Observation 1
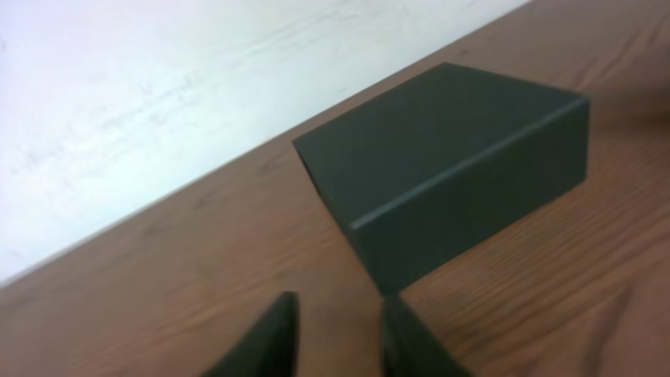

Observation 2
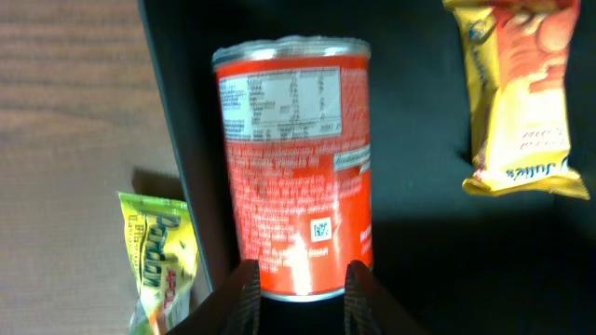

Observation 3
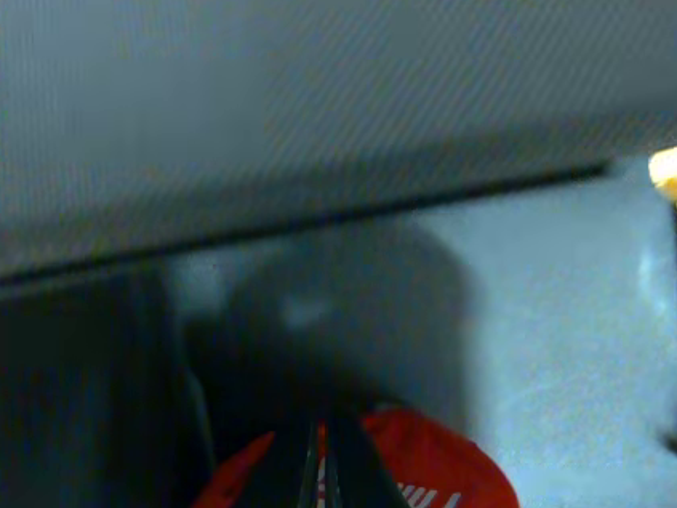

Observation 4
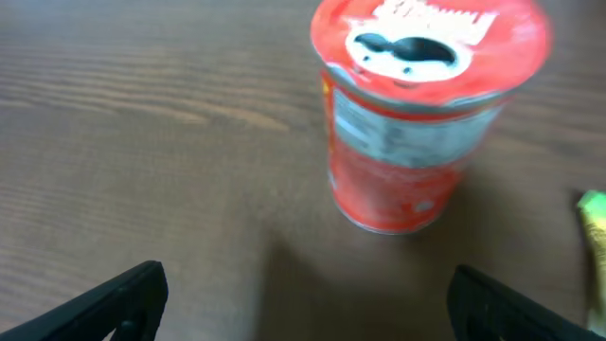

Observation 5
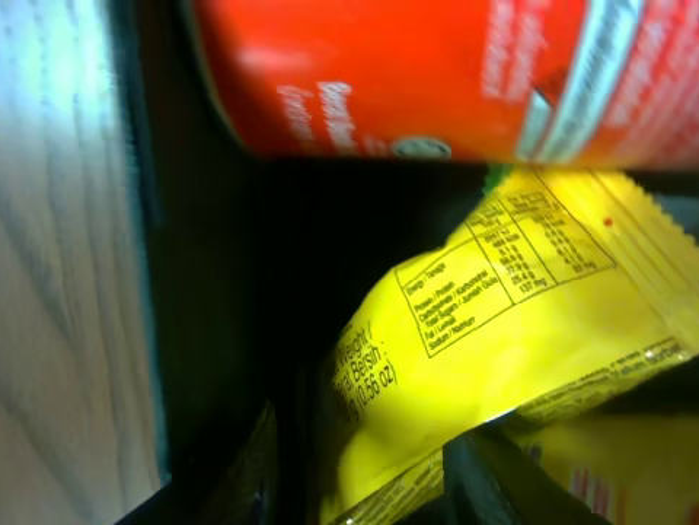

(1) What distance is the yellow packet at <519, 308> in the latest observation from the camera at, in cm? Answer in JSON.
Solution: {"result_cm": 8}
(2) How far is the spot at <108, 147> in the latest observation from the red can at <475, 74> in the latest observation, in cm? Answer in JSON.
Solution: {"result_cm": 12}
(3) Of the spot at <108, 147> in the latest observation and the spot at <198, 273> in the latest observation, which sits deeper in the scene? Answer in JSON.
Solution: {"result": "spot at <108, 147> in the latest observation"}
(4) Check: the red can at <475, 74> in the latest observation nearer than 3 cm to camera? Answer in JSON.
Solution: {"result": false}
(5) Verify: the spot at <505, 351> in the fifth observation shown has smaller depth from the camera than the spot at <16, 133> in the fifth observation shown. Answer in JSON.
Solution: {"result": true}
